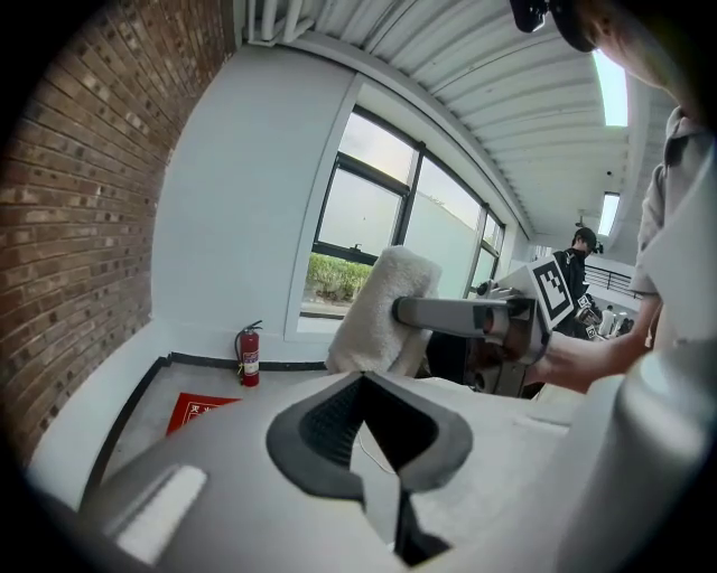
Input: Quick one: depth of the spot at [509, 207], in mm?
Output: It's 2263 mm away.
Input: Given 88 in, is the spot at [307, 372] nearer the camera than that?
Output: yes
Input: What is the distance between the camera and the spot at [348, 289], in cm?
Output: 176.2 cm from the camera.
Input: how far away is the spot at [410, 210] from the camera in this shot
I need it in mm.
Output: Roughly 1716 mm.
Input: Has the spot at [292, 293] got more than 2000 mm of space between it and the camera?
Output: no
